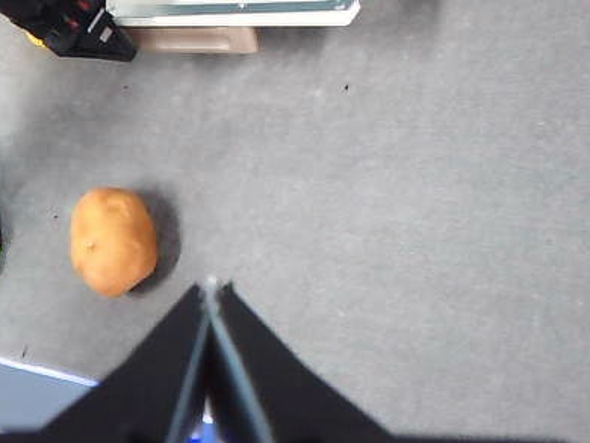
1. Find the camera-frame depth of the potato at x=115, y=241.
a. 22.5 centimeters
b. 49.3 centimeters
b. 49.3 centimeters
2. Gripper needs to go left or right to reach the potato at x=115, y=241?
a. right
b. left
b. left
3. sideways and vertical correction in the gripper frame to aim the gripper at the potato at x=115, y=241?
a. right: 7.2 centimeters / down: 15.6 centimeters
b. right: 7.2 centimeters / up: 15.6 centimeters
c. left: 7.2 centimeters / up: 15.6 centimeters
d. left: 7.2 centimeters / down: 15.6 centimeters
d. left: 7.2 centimeters / down: 15.6 centimeters
